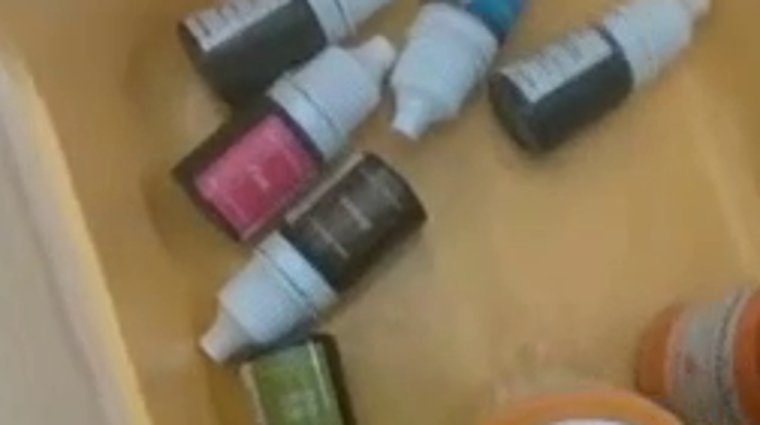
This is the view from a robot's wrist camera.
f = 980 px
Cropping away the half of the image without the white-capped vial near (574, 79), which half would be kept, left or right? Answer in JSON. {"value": "right"}
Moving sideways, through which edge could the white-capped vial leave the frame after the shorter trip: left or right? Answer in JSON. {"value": "right"}
